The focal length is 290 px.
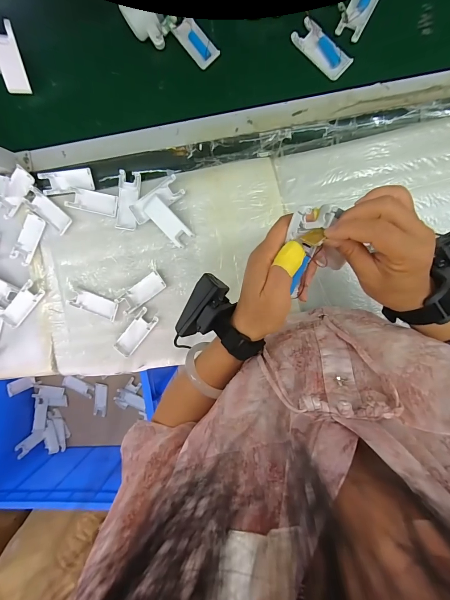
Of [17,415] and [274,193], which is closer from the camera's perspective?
[274,193]

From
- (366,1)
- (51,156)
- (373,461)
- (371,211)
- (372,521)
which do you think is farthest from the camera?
(51,156)

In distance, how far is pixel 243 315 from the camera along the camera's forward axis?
11.36 inches

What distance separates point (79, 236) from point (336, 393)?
0.541 m

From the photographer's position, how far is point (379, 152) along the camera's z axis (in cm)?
49.2

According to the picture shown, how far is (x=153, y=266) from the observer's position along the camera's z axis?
568mm

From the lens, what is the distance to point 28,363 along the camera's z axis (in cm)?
61.9

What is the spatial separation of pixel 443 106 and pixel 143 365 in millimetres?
685

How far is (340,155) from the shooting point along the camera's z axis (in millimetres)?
502

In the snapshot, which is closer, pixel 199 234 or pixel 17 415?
pixel 199 234

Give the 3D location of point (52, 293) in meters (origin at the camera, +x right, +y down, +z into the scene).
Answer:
(-0.351, -0.013, 0.598)

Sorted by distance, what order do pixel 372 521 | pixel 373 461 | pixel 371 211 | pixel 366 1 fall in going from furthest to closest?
1. pixel 366 1
2. pixel 371 211
3. pixel 373 461
4. pixel 372 521

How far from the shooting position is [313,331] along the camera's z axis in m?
0.318

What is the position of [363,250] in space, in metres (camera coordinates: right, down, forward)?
(0.125, -0.044, 0.264)

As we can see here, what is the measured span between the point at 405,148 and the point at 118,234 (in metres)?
0.523

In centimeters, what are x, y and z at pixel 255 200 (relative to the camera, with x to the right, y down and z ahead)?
(5.4, -17.4, 51.6)

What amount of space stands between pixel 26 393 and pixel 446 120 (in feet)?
3.952

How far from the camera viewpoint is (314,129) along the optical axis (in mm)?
506

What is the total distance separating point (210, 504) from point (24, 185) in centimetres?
63.8

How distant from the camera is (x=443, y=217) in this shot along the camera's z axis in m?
0.489

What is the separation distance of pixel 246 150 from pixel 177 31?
23.2 centimetres

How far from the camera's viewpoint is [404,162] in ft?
1.603

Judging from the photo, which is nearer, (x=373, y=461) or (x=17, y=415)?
(x=373, y=461)
